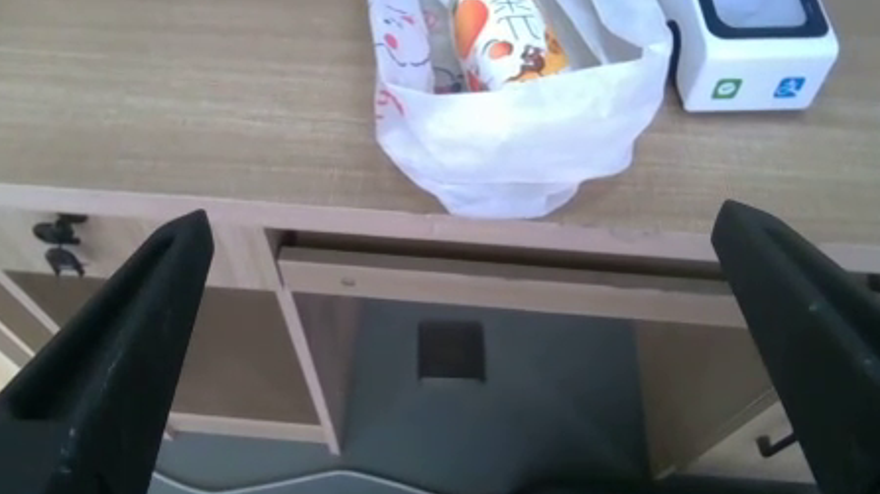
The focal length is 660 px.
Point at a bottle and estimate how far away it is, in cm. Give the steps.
Pixel: (510, 54)
Edge pixels: (454, 33), (538, 5)
Span in the image = sqrt((538 - 454)^2 + (33 - 5)^2) = 89 px
Real span: about 5.9 cm
Distance from the camera = focal length * real span / span in the image = 660 * 5.9 / 89 = 43.8 cm
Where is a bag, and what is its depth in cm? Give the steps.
Pixel: (502, 148)
Edge pixels: (377, 54), (668, 54)
Span in the image = 668 - 377 = 291 px
Real span: about 17.3 cm
Distance from the camera = focal length * real span / span in the image = 660 * 17.3 / 291 = 39.2 cm
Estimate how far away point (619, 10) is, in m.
0.487
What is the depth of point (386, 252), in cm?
51.9
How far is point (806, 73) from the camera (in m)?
0.447
